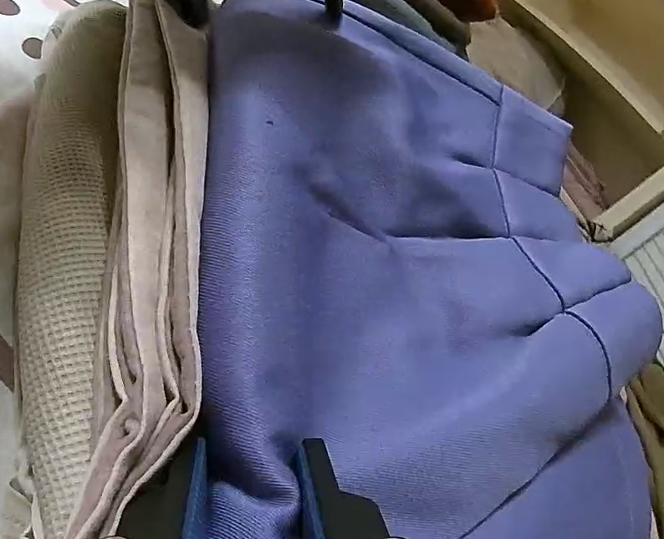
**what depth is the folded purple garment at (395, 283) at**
15.4 cm.

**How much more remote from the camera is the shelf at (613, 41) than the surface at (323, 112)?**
113.6 cm.

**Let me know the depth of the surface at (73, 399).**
10.1 cm.

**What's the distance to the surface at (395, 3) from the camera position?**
37.0 cm.

